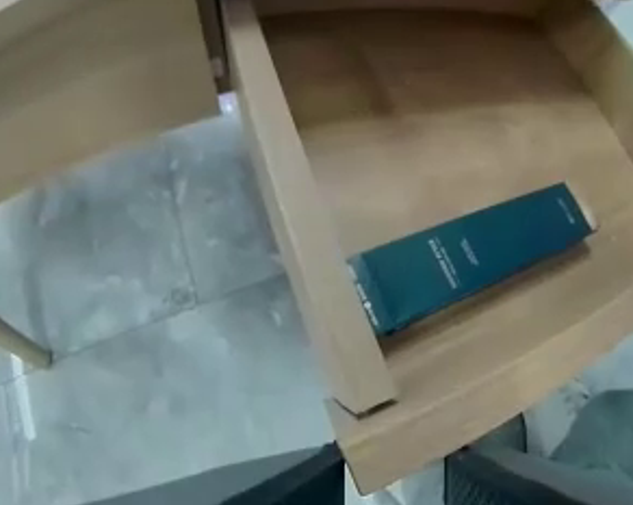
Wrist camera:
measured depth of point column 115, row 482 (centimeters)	38.8
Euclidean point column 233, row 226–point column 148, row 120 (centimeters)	35.6
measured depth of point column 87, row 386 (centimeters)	45.0
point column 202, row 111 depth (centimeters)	24.5
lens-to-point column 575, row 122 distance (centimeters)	23.8
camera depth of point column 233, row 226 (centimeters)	57.9
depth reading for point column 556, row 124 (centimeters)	23.5
